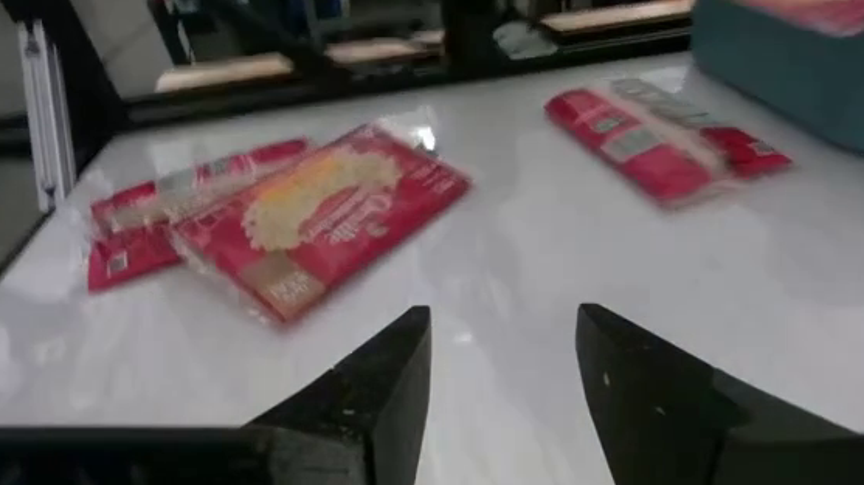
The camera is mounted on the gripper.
i need the depth for the single bag at 661,140 -> approx. 0.351 metres
Please identify which of the basket at 824,72 and the overlapping bags at 320,211 is closest to the gripper fingertips. -> the overlapping bags
The single bag at 661,140 sideways from the fingers: how far? -> right 0.135 metres
